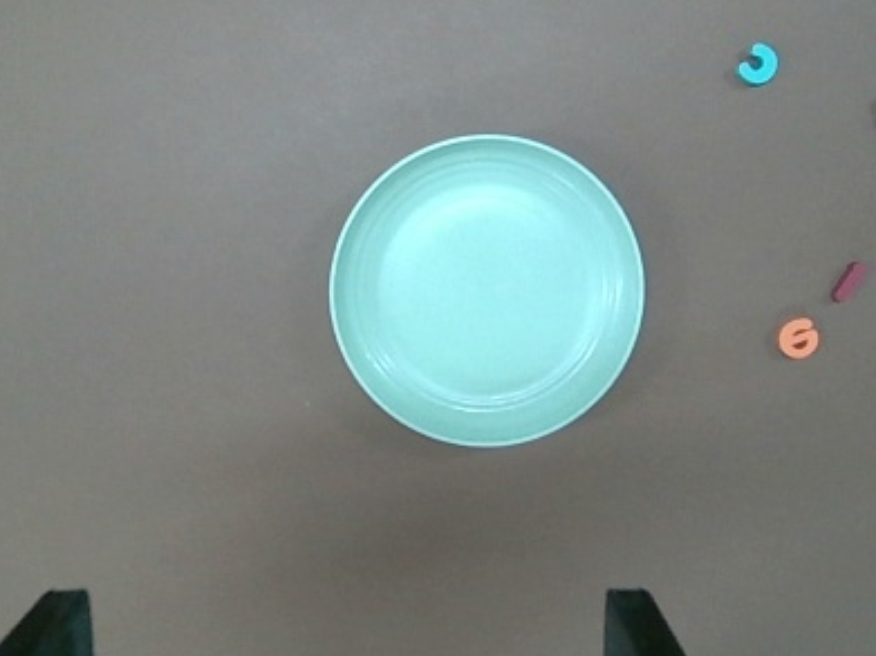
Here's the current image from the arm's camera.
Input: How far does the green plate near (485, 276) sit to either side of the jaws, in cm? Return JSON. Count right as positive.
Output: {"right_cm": 6.1}
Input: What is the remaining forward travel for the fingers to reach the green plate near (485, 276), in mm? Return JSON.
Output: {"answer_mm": 402}
